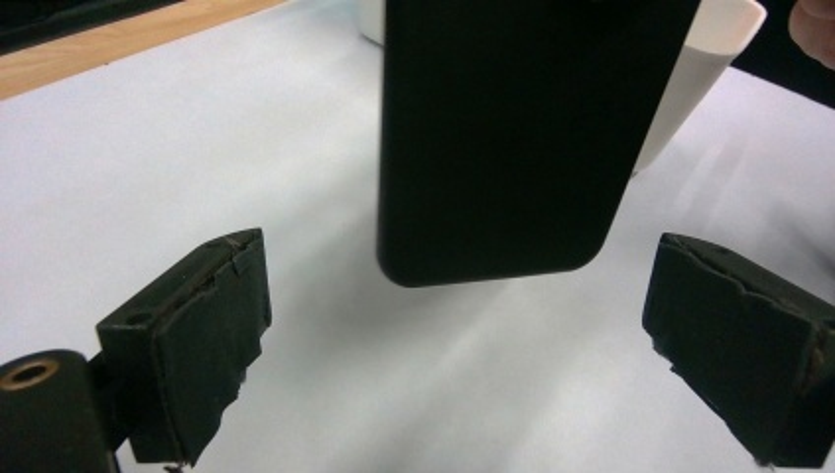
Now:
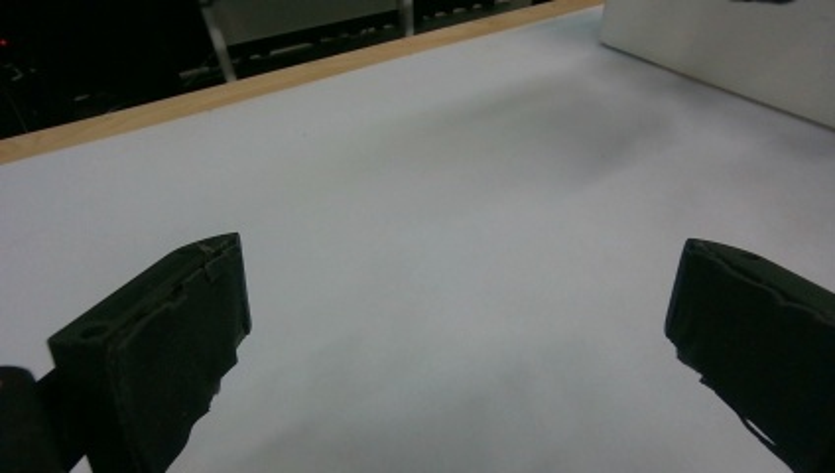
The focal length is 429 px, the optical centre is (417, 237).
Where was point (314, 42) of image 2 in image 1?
out of view
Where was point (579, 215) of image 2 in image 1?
[303, 332]
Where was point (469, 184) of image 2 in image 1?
hidden
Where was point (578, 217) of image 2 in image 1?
[300, 335]
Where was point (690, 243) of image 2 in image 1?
on the gripper
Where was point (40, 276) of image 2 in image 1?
out of view
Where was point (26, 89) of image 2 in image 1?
out of view
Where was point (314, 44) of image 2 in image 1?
out of view
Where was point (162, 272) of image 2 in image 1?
on the gripper
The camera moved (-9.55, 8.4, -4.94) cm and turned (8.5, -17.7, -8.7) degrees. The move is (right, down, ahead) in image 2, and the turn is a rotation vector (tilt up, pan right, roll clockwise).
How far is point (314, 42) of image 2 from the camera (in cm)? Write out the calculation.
In image 1: out of view, so can't triangulate
Estimated depth ~ 207.9 cm
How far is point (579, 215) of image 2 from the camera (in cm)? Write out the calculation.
In image 1: (303, 332)
Lens distortion: small
Corrected for the turn = (303, 332) rotated by (-8.5, 17.7, 8.7) degrees = (418, 388)
Parallax in y = 388 - 215 = 173 px
Pixels from centre = 388 - 237 = 151 px
Depth = (focal length * move down - pixels from centre * move ahead) / parallax = (429 * 8.4 - 151 * (-4.94)) / 173 = (3603.6 - (-745.94)) / 173 = 4349.54 / 173 = 25.1 cm
